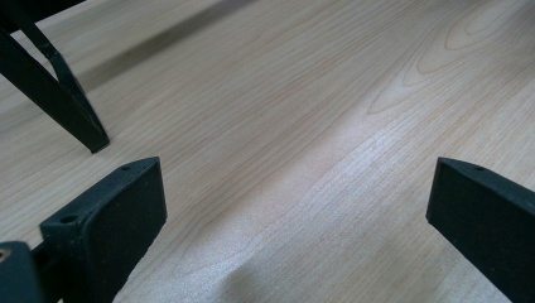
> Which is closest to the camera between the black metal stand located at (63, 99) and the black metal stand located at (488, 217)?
the black metal stand located at (488, 217)
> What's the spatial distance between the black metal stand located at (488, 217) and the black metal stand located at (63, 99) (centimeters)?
19.6 centimeters
